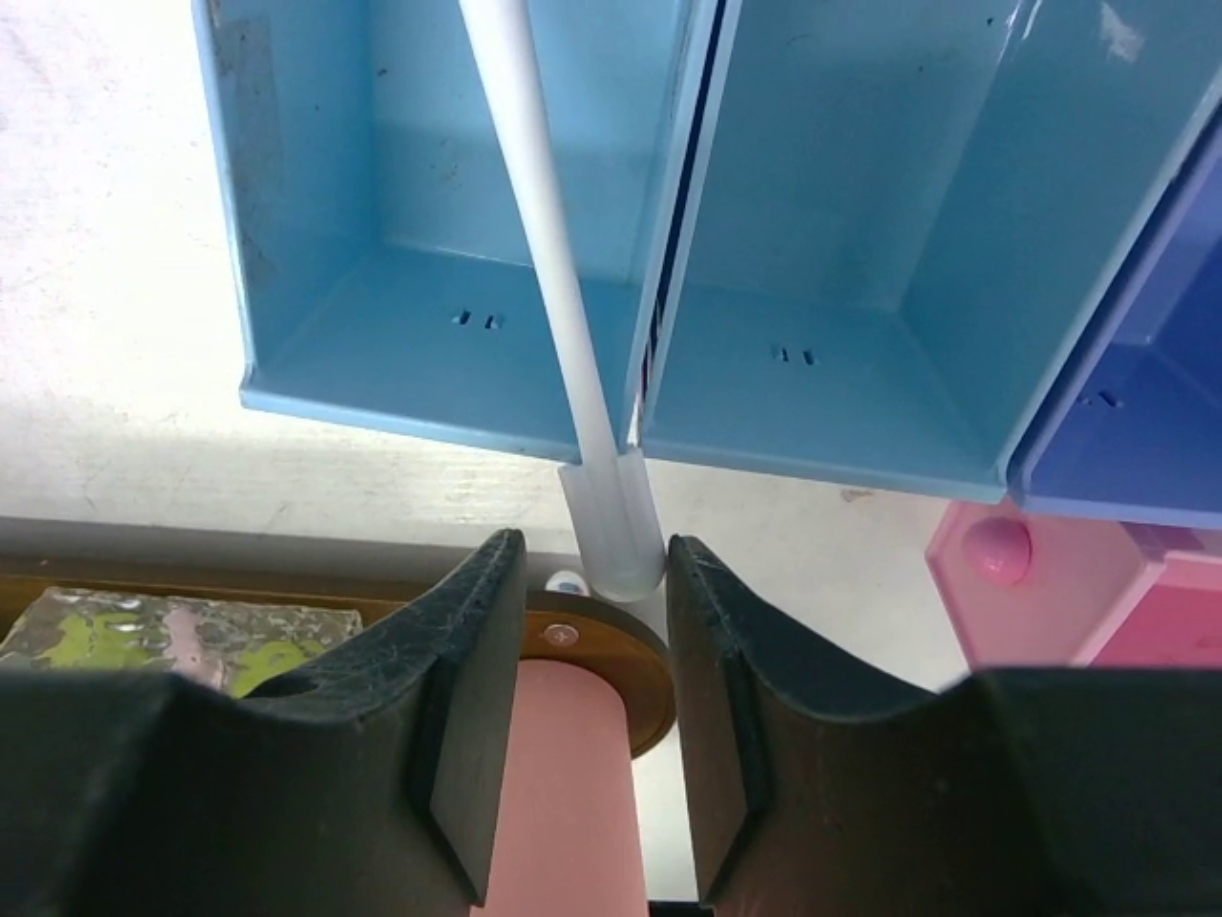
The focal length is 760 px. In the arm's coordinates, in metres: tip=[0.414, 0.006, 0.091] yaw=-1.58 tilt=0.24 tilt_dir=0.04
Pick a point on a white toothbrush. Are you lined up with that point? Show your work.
White toothbrush: at (608, 495)
Going straight down, the gripper lands at: (592, 550)
Offset right in the picture ≈ 0.004 m
Offset up in the picture ≈ 0.017 m
Picture right, in the arm's axes = (cos(yaw), sin(yaw)) = (cos(-1.58), sin(-1.58)) = (-0.009, -1.000)
Picture up, in the arm's axes = (-sin(yaw), cos(yaw)) = (1.000, -0.009)
Move = offset right × picture right + offset up × picture up = 0.004 × (-0.009, -1.000) + 0.017 × (1.000, -0.009) = (0.017, -0.004) m
Target = tip + move = (0.414, 0.006) + (0.017, -0.004) = (0.431, 0.002) m
Length of the move = √(0.017² + (-0.004)²) = 0.017 m
Lined up (within 0.02 m)? 0.017 < 0.02, so yes
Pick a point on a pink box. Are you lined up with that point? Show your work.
Pink box: at (1041, 591)
Going straight down, the gripper lands at: (592, 550)
Offset right in the picture ≈ 0.118 m
Offset up in the picture ≈ -0.042 m
Picture right, in the arm's axes = (cos(yaw), sin(yaw)) = (cos(-1.58), sin(-1.58)) = (-0.009, -1.000)
Picture up, in the arm's axes = (-sin(yaw), cos(yaw)) = (1.000, -0.009)
Move = offset right × picture right + offset up × picture up = 0.118 × (-0.009, -1.000) + (-0.042) × (1.000, -0.009) = (-0.043, -0.118) m
Target = tip + move = (0.414, 0.006) + (-0.043, -0.118) = (0.371, -0.112) m
Length of the move = √((-0.043)² + (-0.118)²) = 0.126 m
Lined up (within 0.02 m)? 0.126 ≥ 0.02, so no
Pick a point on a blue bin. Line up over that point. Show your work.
Blue bin: at (1121, 444)
Going straight down, the gripper lands at: (592, 550)
Offset right in the picture ≈ 0.118 m
Offset up in the picture ≈ 0.008 m
Picture right, in the arm's axes = (cos(yaw), sin(yaw)) = (cos(-1.58), sin(-1.58)) = (-0.009, -1.000)
Picture up, in the arm's axes = (-sin(yaw), cos(yaw)) = (1.000, -0.009)
Move = offset right × picture right + offset up × picture up = 0.118 × (-0.009, -1.000) + 0.008 × (1.000, -0.009) = (0.007, -0.118) m
Target = tip + move = (0.414, 0.006) + (0.007, -0.118) = (0.421, -0.112) m
Length of the move = √(0.007² + (-0.118)²) = 0.118 m
Lined up to begin with (within 0.02 m)? 0.118 ≥ 0.02, so no
